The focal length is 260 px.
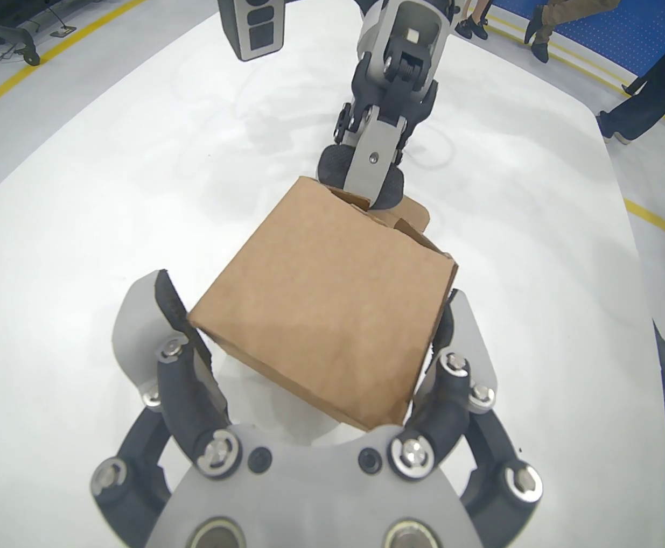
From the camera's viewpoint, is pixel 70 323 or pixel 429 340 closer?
pixel 429 340

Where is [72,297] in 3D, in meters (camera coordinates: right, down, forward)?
(-0.164, 0.015, 0.146)

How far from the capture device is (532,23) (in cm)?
181.7

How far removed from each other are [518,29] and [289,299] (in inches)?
130.45

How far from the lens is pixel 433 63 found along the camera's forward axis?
142 millimetres

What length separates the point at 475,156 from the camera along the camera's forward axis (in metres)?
0.291

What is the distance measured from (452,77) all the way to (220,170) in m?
0.353

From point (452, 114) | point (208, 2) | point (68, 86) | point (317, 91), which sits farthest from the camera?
point (208, 2)

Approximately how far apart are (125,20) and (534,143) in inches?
89.58

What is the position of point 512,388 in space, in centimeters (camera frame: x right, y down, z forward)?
(12.9, 8.2, 18.3)

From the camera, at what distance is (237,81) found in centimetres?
26.3

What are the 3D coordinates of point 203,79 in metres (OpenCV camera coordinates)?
(-0.134, -0.203, 0.255)

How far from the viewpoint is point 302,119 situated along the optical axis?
0.257 m

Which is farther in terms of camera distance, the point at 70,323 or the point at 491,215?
the point at 491,215

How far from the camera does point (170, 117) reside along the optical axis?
225 mm

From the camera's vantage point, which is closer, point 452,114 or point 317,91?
point 317,91

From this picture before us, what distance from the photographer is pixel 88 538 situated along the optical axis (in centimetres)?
9.9

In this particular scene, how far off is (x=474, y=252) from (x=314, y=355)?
0.200 m

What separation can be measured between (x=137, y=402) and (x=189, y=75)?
0.308 m

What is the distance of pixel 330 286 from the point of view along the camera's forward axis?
0.096m

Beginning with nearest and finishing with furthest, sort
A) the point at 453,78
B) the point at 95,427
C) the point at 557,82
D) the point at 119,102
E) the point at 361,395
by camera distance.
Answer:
1. the point at 361,395
2. the point at 95,427
3. the point at 119,102
4. the point at 453,78
5. the point at 557,82

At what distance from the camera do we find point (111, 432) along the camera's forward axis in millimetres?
122

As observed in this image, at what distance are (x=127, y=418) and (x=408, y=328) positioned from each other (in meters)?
0.153
